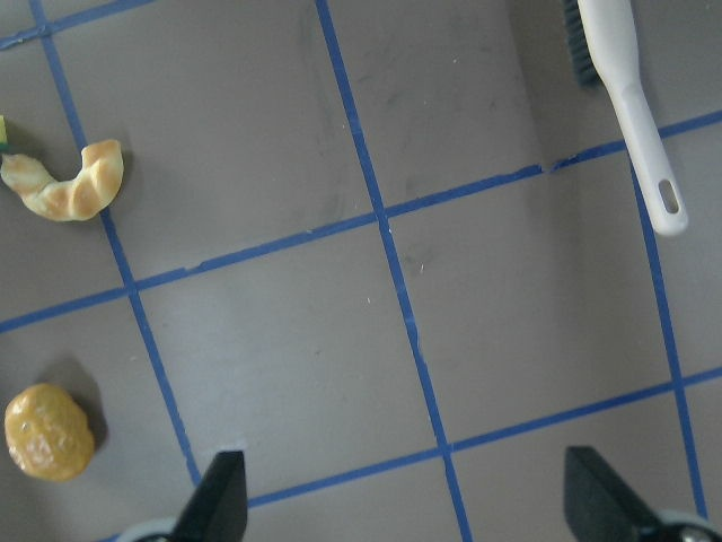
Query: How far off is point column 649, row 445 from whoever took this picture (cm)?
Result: ~52.2 cm.
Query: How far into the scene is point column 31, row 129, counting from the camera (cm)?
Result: ~46.8 cm.
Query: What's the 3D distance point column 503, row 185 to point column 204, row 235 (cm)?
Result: ~27.9 cm.
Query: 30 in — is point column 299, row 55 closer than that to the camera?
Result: Yes.
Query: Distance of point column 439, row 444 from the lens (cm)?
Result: ~51.8 cm.
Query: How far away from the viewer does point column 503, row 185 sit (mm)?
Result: ~480 mm.
